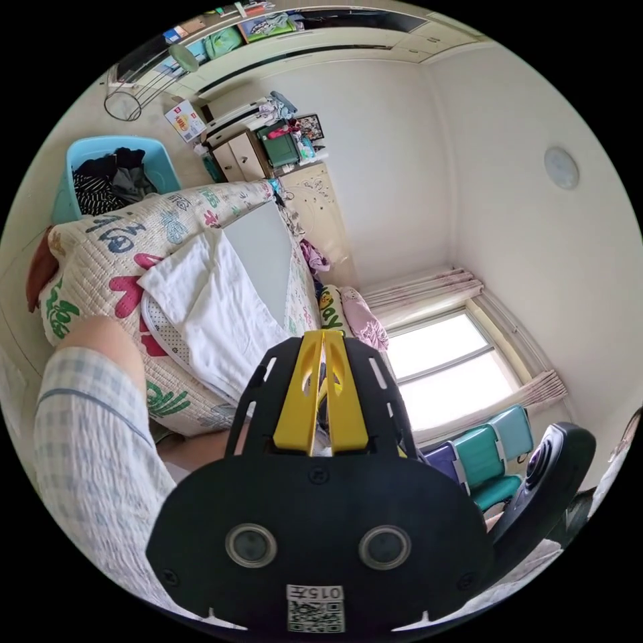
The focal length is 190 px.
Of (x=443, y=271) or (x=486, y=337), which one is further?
(x=443, y=271)

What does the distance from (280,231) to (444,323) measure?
2467 millimetres

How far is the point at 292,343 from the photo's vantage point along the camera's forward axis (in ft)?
0.35

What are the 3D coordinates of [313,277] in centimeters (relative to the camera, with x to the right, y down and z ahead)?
(-13.5, -64.2, 235.2)

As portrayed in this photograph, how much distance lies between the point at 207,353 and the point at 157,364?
96 millimetres

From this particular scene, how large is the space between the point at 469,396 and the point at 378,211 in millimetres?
2536

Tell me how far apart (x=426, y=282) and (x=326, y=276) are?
1.52 m

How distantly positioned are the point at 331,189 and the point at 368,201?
523 millimetres

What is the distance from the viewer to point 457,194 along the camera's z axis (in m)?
1.88

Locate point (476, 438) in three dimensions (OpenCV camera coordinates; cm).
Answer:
(96.9, 69.9, 82.6)

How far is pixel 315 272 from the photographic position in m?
2.36

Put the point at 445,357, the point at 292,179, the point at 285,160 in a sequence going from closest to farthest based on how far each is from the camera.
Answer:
1. the point at 285,160
2. the point at 292,179
3. the point at 445,357

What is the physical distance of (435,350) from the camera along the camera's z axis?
2188 millimetres

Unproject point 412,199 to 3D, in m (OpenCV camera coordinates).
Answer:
(1.219, -1.758, 2.066)

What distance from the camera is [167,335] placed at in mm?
243

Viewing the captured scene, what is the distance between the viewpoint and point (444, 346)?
217.4 centimetres

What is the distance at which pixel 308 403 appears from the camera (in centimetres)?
7.6

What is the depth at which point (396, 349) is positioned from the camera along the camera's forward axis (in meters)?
2.42

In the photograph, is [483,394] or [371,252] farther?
[371,252]

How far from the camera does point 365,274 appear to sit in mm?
2877

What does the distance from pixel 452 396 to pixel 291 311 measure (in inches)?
75.76

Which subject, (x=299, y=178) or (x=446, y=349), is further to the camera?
(x=446, y=349)

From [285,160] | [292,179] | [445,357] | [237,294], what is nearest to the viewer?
[237,294]
